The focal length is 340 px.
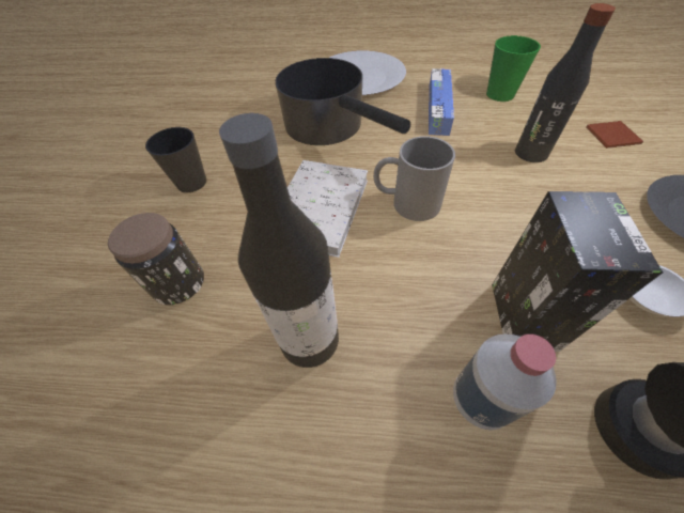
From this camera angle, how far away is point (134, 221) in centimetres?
40.9

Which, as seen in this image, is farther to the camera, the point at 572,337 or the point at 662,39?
the point at 662,39

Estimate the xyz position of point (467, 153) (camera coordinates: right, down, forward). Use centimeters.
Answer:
(24.0, -19.7, 64.1)

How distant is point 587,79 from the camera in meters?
0.503

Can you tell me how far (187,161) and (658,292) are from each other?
0.716 metres

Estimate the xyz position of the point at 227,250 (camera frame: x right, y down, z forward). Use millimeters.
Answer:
(-180, -9, 524)

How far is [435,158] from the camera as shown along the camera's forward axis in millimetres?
527

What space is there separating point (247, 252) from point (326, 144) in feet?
1.562

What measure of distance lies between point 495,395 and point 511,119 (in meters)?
0.621

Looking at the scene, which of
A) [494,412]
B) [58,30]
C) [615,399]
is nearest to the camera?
[494,412]

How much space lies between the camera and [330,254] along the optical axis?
50.9 centimetres

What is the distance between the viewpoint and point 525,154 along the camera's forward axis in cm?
61.3

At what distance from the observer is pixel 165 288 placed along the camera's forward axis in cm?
43.0

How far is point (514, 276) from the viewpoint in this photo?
1.296 ft

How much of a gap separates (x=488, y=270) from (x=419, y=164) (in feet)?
0.660

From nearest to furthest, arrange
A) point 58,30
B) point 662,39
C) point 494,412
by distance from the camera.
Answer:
point 494,412 < point 662,39 < point 58,30

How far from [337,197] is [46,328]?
450mm

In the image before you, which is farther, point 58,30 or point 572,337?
point 58,30

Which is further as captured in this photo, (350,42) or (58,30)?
(58,30)

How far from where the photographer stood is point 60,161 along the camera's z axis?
67.9cm

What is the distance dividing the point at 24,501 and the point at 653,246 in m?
0.840

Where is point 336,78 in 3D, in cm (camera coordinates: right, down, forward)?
(-1.3, -38.3, 72.1)

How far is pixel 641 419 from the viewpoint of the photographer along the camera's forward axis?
1.053ft
